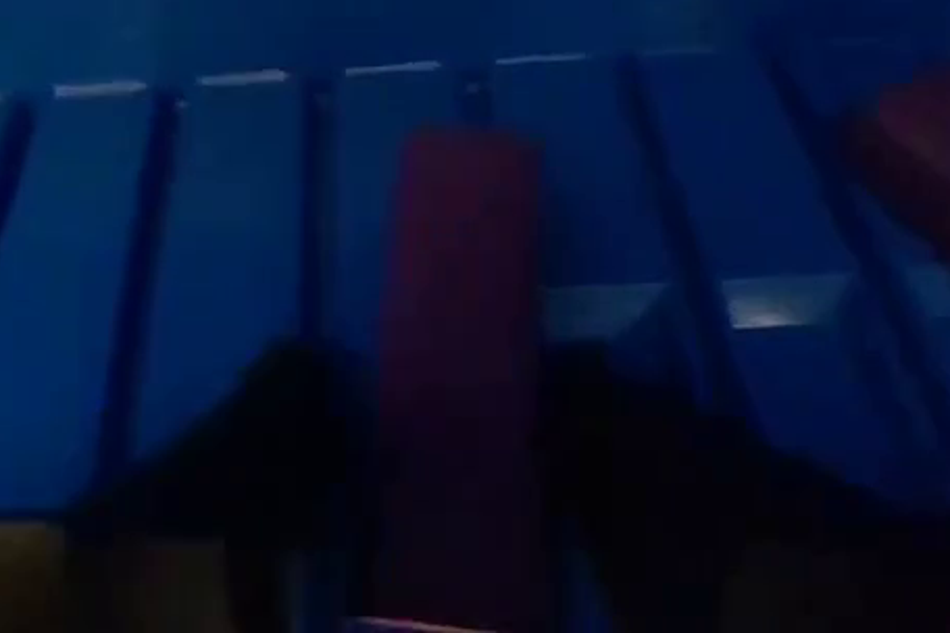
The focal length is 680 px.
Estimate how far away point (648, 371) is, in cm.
10.0
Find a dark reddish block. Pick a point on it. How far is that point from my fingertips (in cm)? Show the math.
Where the fingertips would meet: at (444, 375), depth ~ 10.9 cm
Dark reddish block: at (459, 571), depth ~ 8.0 cm
Ahead = object depth - fingertip depth = 8.0 - 10.9 = -2.9 cm
Right of the fingertips ~ -0.1 cm
Down from the fingertips ~ 1.9 cm
Distance = sqrt(ahead**2 + right**2 + down**2) = sqrt((-2.9)**2 + (-0.1)**2 + 1.9**2) = 3.5 cm
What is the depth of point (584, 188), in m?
0.116
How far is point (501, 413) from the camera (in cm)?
9.0
